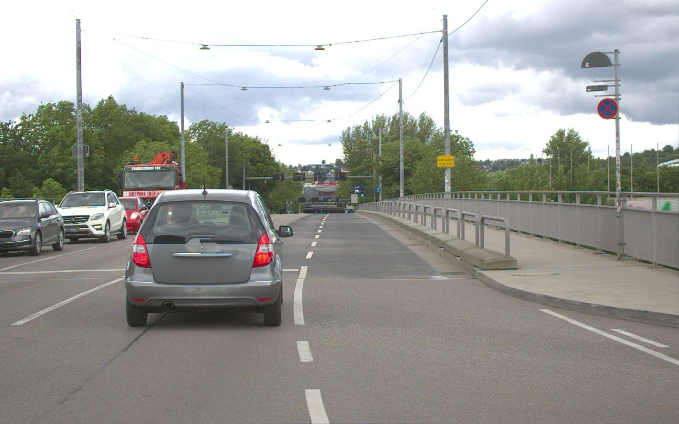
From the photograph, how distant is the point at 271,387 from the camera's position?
9.92 meters

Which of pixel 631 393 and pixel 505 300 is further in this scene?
pixel 505 300

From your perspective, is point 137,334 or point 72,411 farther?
point 137,334

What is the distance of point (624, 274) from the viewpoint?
20.5 metres

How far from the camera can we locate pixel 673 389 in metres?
10.0

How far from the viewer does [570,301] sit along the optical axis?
628 inches

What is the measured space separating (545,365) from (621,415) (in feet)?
7.92

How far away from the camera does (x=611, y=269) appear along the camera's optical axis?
2150cm

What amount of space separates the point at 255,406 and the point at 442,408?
1.39 m

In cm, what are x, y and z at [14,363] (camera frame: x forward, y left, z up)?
(1127, 300, -144)

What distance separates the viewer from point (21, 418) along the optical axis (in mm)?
8510

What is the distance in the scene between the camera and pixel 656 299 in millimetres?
15924

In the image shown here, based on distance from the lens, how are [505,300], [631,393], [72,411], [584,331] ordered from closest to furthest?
[72,411] → [631,393] → [584,331] → [505,300]

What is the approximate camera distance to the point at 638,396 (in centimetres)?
946

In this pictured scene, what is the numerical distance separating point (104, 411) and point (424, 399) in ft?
7.96

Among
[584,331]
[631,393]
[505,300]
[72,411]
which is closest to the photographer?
[72,411]

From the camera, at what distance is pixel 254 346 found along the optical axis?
1233 centimetres

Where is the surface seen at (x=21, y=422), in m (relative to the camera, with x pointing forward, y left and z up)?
(8.41, 2.20, -1.48)

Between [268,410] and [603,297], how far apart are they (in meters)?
8.43

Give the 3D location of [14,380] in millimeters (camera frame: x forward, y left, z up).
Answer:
(10249, 2730, -1454)

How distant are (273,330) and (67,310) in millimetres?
3982

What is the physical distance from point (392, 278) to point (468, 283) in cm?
143

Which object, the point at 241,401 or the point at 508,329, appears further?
the point at 508,329
